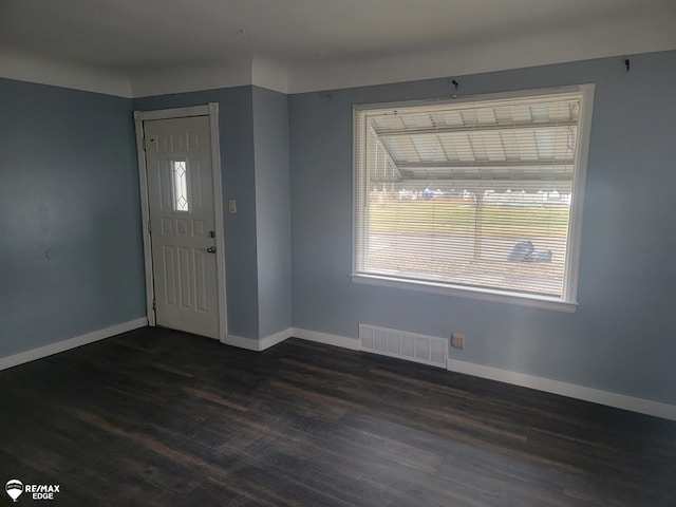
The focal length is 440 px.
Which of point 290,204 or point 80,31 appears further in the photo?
point 290,204

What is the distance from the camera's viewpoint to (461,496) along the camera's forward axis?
216 centimetres

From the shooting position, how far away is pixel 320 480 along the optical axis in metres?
2.28

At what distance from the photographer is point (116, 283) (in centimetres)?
440

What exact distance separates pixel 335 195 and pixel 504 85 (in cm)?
161

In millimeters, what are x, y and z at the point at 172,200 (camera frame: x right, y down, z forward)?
(-1622, -524, 4312)

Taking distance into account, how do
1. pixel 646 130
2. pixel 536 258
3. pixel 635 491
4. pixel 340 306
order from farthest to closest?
1. pixel 340 306
2. pixel 536 258
3. pixel 646 130
4. pixel 635 491

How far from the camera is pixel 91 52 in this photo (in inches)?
134

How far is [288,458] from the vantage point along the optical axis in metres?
2.46

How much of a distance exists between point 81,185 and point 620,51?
171 inches

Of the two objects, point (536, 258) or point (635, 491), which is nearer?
point (635, 491)

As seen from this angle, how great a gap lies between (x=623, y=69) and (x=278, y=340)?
134 inches

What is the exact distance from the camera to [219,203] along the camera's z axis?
13.1 ft

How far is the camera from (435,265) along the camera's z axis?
143 inches

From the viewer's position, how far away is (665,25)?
102 inches

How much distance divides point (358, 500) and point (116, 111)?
13.2 ft

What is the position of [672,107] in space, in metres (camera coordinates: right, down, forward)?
(2.01, -0.88, 2.64)

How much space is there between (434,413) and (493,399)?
1.60ft

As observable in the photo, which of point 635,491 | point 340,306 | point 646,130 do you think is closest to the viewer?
point 635,491

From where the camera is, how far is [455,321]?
3.53 meters

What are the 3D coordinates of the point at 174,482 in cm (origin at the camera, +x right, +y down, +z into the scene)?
(-84, 118, 226)

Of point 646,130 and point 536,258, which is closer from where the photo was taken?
point 646,130

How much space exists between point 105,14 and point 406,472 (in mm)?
3141
